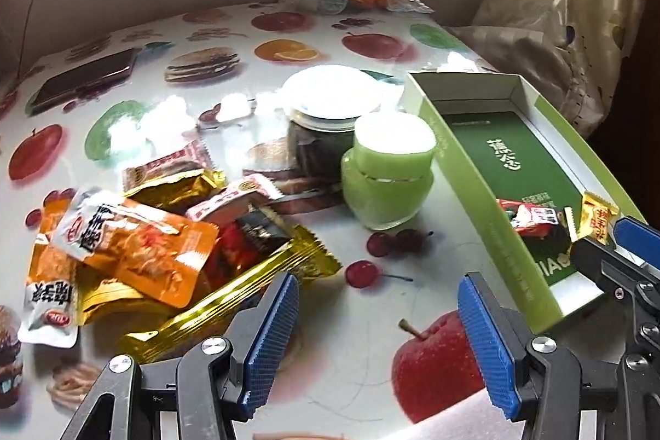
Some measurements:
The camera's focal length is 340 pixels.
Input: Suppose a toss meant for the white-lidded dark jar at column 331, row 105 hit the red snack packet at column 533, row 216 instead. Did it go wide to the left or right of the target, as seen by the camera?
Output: Right.
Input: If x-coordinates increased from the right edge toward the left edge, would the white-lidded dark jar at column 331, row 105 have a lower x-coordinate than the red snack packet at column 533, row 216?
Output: No.
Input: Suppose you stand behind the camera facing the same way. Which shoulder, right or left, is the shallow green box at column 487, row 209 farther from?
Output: Left.
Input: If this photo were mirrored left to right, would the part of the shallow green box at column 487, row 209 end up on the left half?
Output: Yes.
